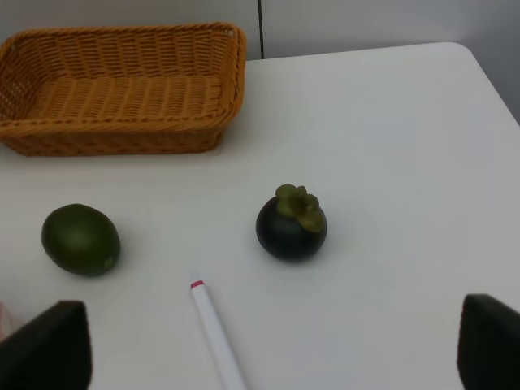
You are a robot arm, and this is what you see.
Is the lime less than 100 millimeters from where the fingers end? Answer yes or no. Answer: No
